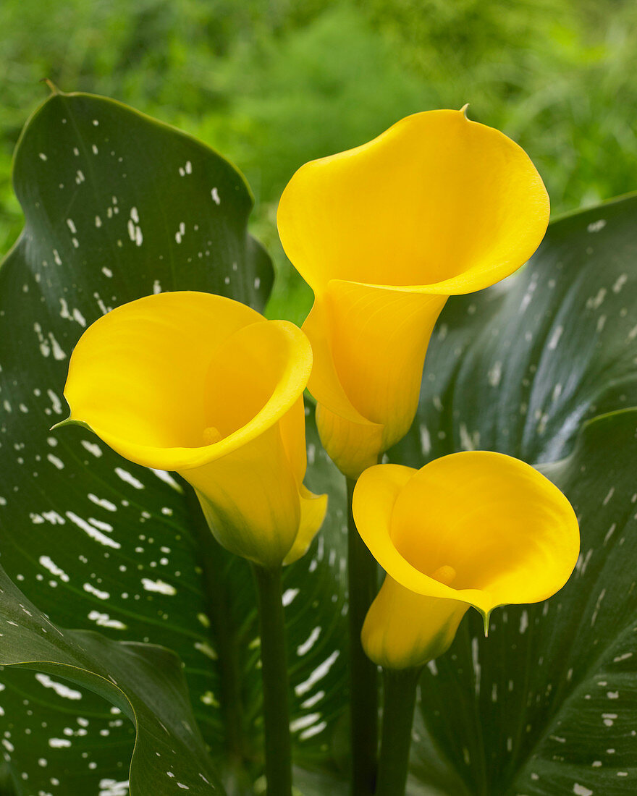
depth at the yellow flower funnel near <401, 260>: 32.8 cm
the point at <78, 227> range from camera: 38.4 cm
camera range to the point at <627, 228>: 43.9 cm
